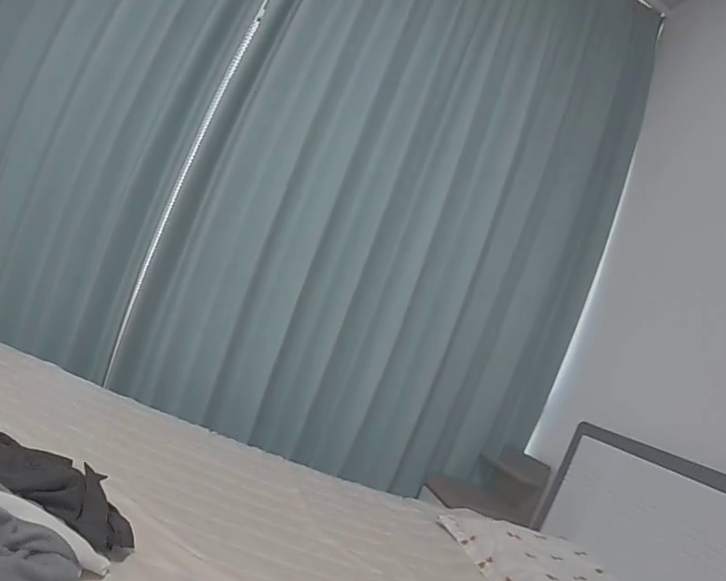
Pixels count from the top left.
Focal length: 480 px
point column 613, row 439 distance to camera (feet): 4.5
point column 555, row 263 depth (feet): 6.2
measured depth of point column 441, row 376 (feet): 5.9
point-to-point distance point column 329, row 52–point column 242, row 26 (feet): 1.1
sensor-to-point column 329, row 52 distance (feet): 5.8
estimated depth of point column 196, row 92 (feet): 5.6
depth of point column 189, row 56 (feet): 5.5
